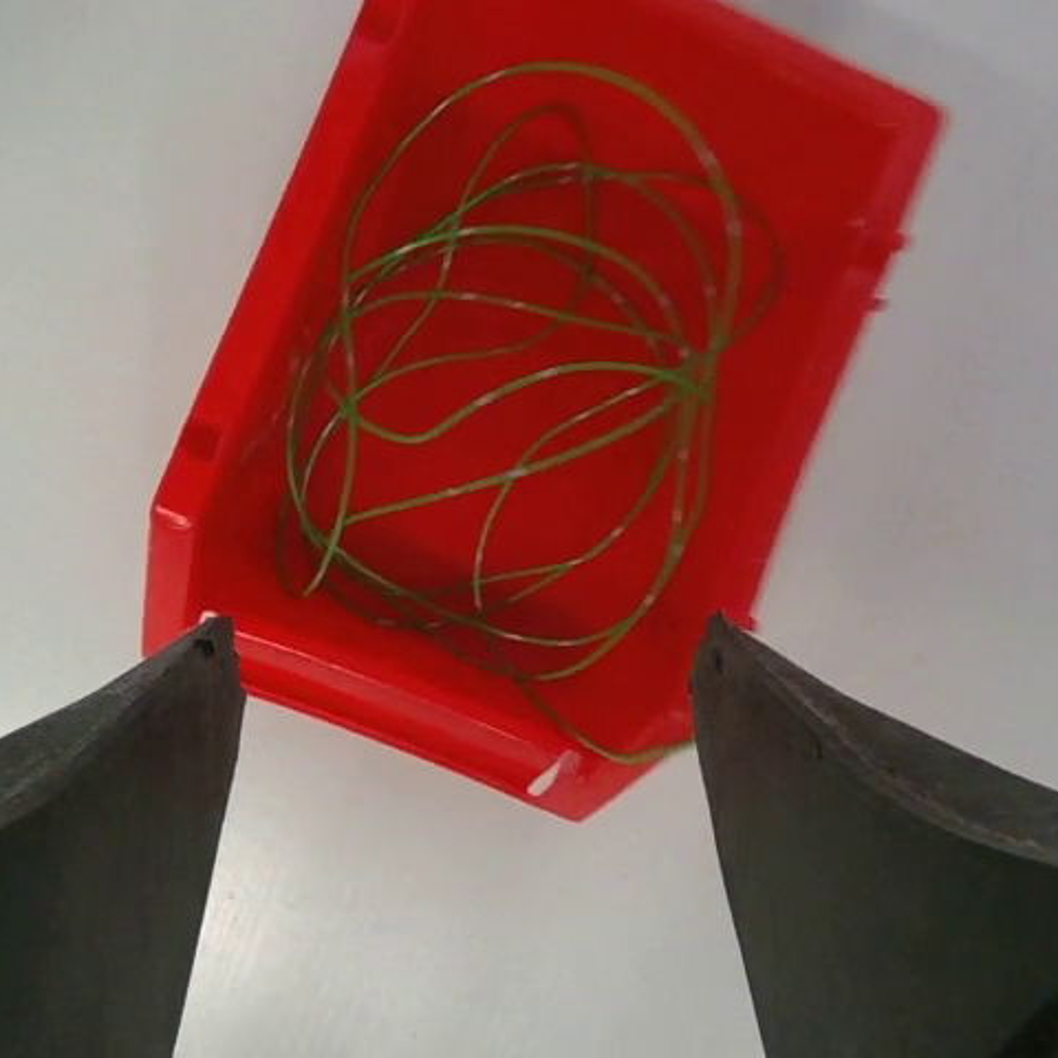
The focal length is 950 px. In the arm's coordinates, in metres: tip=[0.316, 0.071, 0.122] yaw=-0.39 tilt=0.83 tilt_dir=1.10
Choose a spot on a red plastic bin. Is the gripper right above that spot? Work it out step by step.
Red plastic bin: at (823, 137)
Where the gripper would land: (433, 565)
Error right in the image ≈ 0.082 m
Error up in the image ≈ 0.098 m
Image right, in the arm's axes = (cos(yaw), sin(yaw)) = (cos(-0.39), sin(-0.39)) = (0.925, -0.380)
Image up, in the arm's axes = (-sin(yaw), cos(yaw)) = (0.380, 0.925)
Move = error right × image right + error up × image up = 0.082 × (0.925, -0.380) + 0.098 × (0.380, 0.925) = (0.113, 0.059) m
New position = tip + move = (0.316, 0.071) + (0.113, 0.059) = (0.429, 0.130) m
Length of the move = √(0.113² + 0.059²) = 0.127 m
Lined up (within 0.02 m)? 0.127 ≥ 0.02, so no
